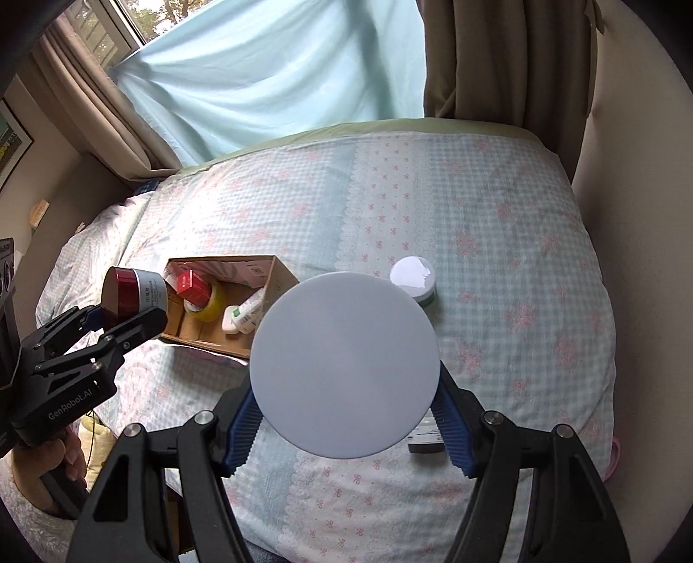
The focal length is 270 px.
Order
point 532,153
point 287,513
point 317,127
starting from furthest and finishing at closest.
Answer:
point 317,127
point 532,153
point 287,513

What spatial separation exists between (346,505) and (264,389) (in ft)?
1.166

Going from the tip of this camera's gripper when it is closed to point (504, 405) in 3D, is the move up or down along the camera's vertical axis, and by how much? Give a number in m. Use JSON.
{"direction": "down", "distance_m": 0.118}

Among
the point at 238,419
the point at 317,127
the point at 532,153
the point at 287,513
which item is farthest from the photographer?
the point at 317,127

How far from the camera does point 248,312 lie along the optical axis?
0.442 meters

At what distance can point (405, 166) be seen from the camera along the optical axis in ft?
1.767

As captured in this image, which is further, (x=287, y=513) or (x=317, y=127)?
(x=317, y=127)

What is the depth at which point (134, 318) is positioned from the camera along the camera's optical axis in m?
0.130

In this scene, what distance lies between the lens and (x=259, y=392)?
0.085m

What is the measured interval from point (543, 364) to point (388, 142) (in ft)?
1.950

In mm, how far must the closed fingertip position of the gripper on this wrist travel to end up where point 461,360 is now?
291

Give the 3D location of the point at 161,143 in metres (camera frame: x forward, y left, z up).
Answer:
(0.923, 0.939, 0.776)

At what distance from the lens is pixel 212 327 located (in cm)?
51.2

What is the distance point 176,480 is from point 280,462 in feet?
0.894

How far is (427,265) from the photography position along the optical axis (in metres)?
0.381

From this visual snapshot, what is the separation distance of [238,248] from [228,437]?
578mm

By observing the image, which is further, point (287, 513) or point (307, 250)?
point (307, 250)

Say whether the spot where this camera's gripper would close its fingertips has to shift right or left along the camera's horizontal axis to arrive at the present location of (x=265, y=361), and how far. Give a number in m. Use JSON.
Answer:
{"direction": "left", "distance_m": 0.029}

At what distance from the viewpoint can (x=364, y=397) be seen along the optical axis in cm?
8.2

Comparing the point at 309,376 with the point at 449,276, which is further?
the point at 449,276

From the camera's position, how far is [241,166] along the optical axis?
2.410ft

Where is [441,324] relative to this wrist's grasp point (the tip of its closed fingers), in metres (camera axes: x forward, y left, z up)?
(0.263, -0.143, -0.005)

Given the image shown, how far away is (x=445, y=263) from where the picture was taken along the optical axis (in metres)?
0.427

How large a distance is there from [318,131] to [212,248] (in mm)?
472

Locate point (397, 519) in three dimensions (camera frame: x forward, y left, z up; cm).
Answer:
(27.7, -7.2, -31.7)

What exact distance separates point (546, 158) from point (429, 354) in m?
0.704

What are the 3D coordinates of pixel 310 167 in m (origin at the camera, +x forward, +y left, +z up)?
(0.625, 0.096, 0.335)
